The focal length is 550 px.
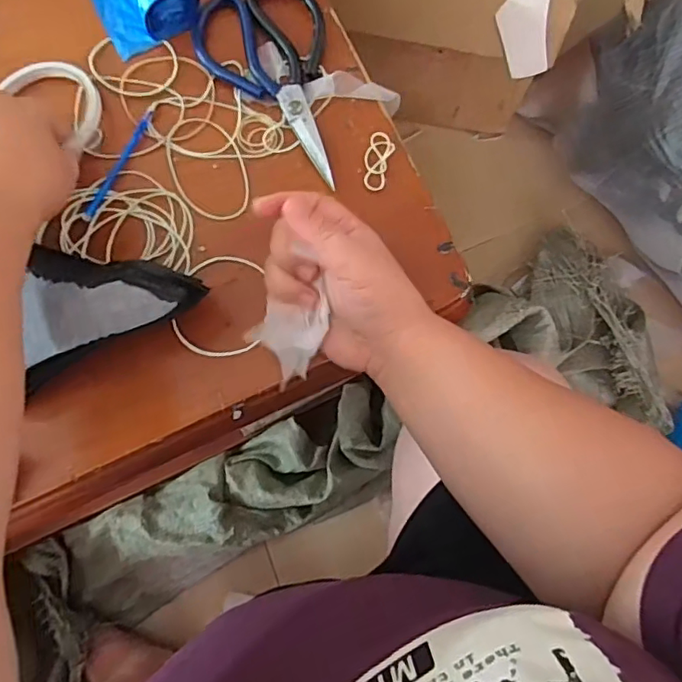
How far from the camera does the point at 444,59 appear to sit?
703 millimetres

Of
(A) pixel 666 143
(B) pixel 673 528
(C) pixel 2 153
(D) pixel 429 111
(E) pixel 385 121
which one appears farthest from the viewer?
(D) pixel 429 111

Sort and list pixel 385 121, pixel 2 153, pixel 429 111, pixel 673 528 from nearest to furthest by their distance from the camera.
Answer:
pixel 673 528
pixel 2 153
pixel 385 121
pixel 429 111

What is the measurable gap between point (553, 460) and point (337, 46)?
1.182 ft

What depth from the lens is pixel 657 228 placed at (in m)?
0.66

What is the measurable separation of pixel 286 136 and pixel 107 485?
0.922 feet

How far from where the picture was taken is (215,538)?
26.37 inches

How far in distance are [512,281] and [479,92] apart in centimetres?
28.6

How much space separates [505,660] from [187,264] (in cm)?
31.0

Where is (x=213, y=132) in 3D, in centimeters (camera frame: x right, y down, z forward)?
(-10.0, -16.7, 42.8)

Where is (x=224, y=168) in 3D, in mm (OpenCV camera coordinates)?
(-89, -136, 424)

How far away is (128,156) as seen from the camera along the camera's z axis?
16.77 inches

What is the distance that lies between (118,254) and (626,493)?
0.36 meters

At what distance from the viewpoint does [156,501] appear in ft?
2.35

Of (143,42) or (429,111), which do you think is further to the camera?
(429,111)

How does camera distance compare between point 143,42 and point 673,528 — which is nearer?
point 673,528

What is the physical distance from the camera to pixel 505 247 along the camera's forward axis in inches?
35.23

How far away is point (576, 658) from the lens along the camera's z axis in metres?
0.22

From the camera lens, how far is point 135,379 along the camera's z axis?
0.41m

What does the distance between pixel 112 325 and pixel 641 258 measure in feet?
2.36

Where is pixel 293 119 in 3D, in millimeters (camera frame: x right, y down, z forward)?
(-37, -176, 419)

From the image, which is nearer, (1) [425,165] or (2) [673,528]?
(2) [673,528]

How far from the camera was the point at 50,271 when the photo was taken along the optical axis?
359mm
